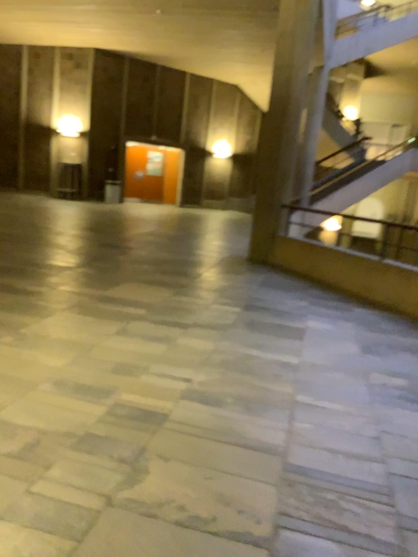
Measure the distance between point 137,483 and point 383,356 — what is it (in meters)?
2.28

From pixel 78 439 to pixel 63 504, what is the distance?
0.41 m

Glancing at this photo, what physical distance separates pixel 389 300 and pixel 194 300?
7.10ft

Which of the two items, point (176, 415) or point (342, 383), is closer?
point (176, 415)

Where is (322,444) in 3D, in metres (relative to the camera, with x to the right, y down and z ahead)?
(0.53, 0.80, 2.19)

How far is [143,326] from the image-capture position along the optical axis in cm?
357

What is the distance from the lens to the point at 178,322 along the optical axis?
12.3ft

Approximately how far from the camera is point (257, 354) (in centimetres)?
321

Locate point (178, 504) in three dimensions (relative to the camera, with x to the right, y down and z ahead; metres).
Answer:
(-0.11, 0.84, 1.70)

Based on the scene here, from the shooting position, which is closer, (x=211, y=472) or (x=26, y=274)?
(x=211, y=472)

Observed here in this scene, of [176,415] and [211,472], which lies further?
[176,415]

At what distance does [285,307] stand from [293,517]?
9.42 ft

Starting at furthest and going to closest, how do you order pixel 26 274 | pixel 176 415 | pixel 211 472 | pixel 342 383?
pixel 26 274 → pixel 342 383 → pixel 176 415 → pixel 211 472

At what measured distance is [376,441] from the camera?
7.41 ft

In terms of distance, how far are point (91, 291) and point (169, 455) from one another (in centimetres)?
263

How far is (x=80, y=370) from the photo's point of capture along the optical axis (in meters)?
2.74

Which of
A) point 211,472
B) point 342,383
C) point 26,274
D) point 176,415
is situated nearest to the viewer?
point 211,472

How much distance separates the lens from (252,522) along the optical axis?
1642 mm

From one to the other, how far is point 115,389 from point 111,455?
599 mm

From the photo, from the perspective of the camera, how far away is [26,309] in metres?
3.76

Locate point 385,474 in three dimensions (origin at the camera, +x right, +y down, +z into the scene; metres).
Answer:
(0.76, 0.87, 2.01)

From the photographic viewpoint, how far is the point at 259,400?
8.39ft

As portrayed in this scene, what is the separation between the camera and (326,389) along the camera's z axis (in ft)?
9.11
